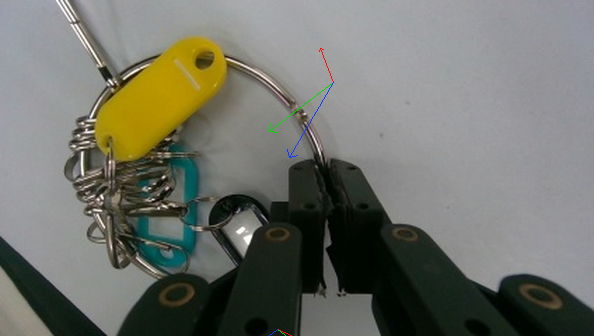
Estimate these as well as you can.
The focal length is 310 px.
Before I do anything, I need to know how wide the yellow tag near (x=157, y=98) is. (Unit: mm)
20

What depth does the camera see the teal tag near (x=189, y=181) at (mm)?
109

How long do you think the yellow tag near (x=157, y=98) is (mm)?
49

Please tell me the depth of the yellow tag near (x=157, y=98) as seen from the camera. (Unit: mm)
91

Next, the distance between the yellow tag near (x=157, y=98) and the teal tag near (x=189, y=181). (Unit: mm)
31

